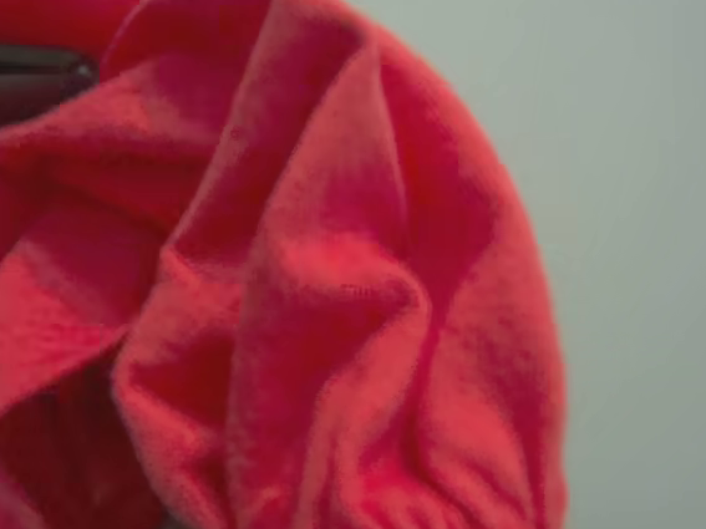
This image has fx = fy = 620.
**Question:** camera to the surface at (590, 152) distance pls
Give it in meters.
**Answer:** 0.537 meters.

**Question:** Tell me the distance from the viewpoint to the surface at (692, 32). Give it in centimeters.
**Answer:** 50.7 centimeters.

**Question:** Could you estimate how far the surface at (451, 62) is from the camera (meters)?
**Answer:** 0.542 meters.

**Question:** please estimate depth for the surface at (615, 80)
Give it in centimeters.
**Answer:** 52.4 centimeters.

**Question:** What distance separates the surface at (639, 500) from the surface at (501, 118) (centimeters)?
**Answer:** 35.6 centimeters.

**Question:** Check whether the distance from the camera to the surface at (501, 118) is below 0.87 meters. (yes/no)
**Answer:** Yes.

